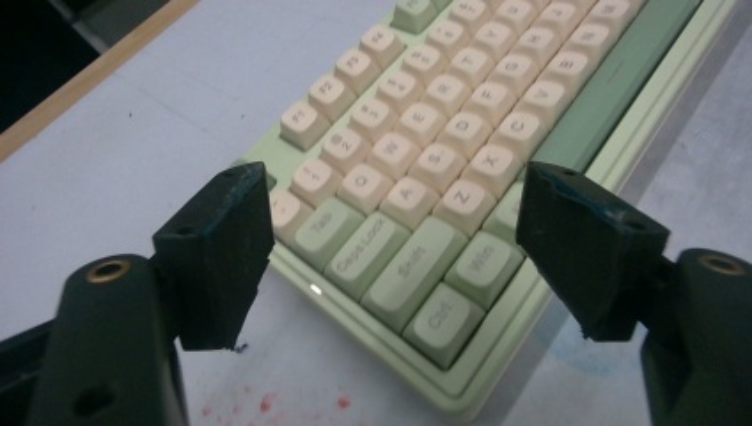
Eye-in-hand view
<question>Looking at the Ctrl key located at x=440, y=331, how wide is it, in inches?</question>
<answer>0.7 inches</answer>
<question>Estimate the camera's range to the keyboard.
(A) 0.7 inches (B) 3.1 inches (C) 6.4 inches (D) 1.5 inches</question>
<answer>C</answer>
